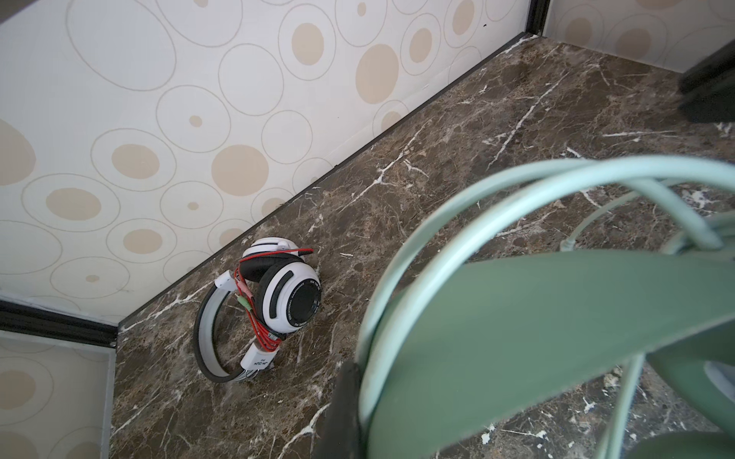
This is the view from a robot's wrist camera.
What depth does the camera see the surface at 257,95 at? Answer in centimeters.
45

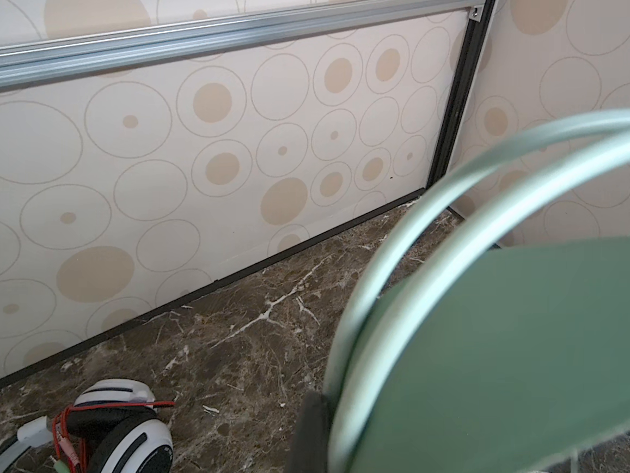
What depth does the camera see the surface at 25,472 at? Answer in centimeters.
52

